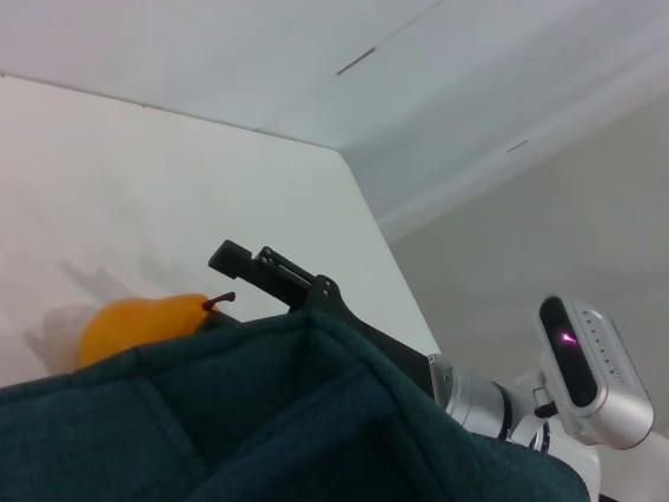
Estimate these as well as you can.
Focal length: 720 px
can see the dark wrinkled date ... No.
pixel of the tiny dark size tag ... No tiny dark size tag in this image.
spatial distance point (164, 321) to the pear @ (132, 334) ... 0.018 m.
